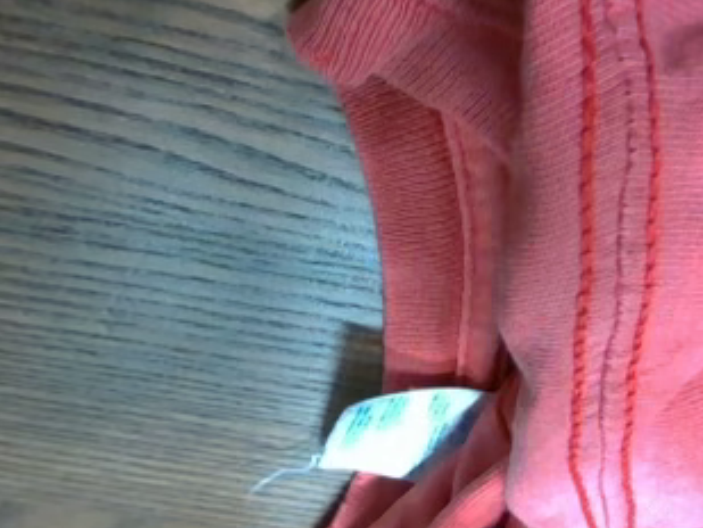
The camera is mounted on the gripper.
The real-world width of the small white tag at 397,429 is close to 1.1 inches.
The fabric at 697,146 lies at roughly 3.5 inches from the camera.
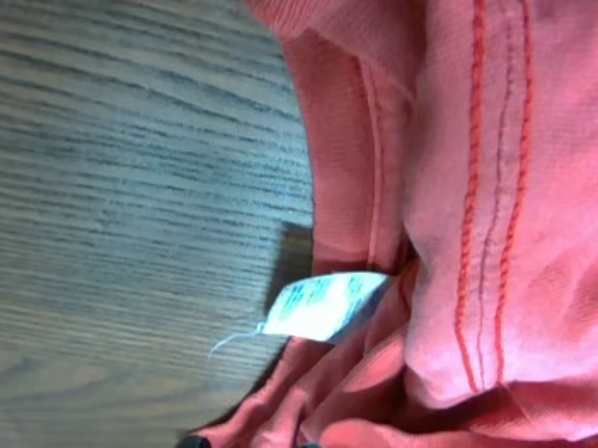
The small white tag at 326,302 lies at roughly 6.0 inches from the camera.
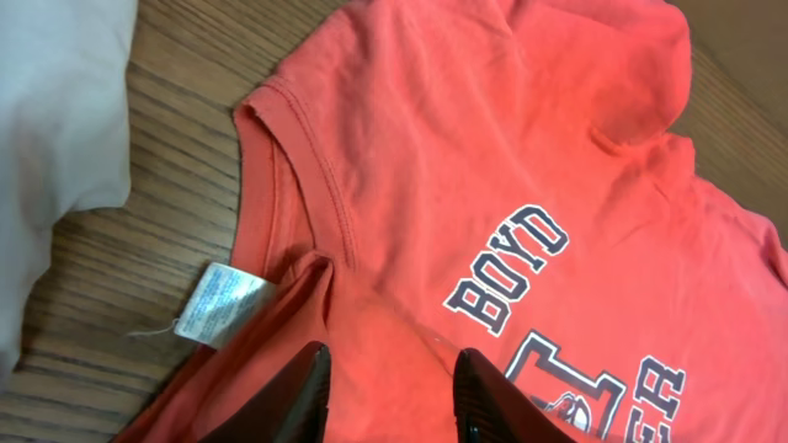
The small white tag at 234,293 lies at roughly 6.6 inches from the camera.
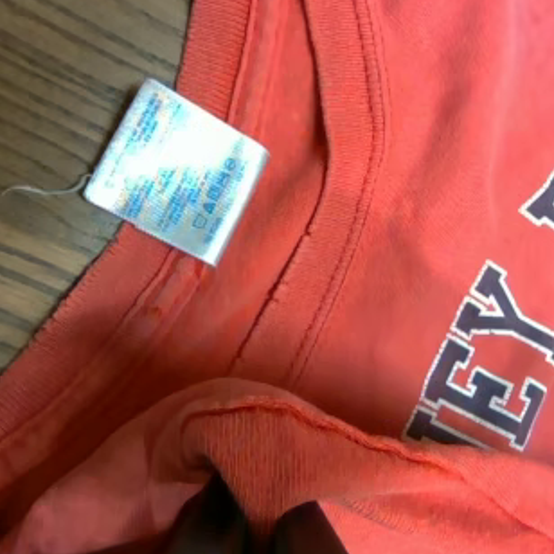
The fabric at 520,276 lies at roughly 7.2 inches from the camera.
